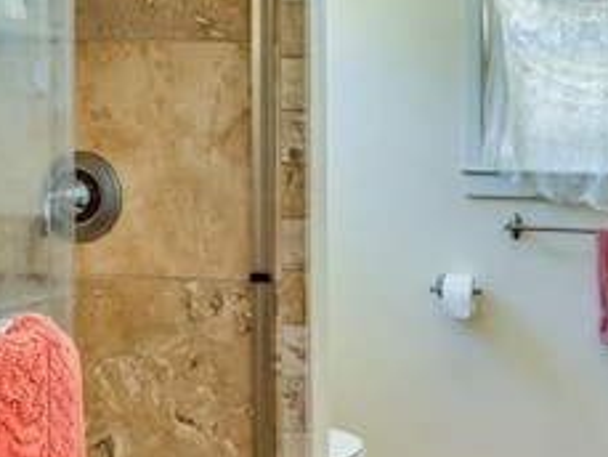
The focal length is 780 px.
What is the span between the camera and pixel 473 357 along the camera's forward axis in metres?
2.75

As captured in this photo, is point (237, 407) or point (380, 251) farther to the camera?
point (380, 251)

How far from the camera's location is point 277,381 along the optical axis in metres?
1.59

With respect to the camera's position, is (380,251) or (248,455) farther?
(380,251)

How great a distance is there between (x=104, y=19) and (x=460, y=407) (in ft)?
5.95

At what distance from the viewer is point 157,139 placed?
5.45 feet

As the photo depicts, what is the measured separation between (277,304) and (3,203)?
27.9 inches

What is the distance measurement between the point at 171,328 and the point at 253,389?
22 cm

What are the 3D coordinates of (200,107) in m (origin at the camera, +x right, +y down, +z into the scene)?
(-0.19, -0.25, 1.62)

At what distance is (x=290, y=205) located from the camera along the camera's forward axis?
5.08ft

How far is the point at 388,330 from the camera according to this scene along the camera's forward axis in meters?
2.86

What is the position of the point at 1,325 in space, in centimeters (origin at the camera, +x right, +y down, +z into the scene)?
(-30, 10, 88)

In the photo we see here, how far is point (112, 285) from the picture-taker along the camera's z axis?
1715 millimetres

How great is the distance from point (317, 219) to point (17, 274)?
717 mm

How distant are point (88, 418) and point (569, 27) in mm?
1937

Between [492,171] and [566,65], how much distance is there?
456mm

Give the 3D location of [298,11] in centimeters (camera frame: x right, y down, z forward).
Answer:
(0, -42, 152)

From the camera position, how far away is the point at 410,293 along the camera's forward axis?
2827 millimetres

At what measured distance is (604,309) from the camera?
2534 millimetres

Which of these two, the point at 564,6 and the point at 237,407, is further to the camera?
the point at 564,6

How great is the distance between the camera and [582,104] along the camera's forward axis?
256 cm
